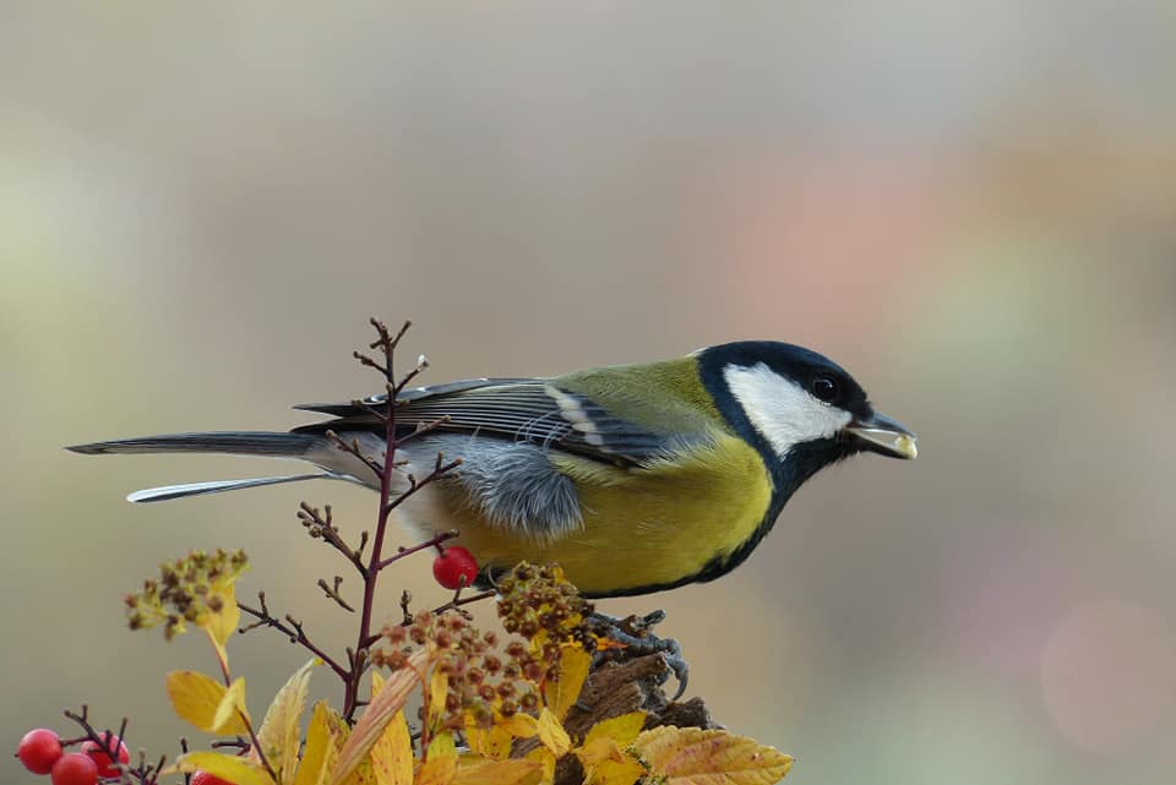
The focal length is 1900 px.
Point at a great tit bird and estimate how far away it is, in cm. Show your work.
Position in the image: (591, 457)
Endpoints: (76, 451), (915, 451)
Apparent size = 915 - 76 = 839 px
Real size: about 14.0 cm
Depth = focal length * real size / apparent size = 1900 * 14.0 / 839 = 31.7 cm
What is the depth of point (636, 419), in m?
0.33
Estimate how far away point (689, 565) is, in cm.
30.4
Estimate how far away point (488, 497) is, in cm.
30.2
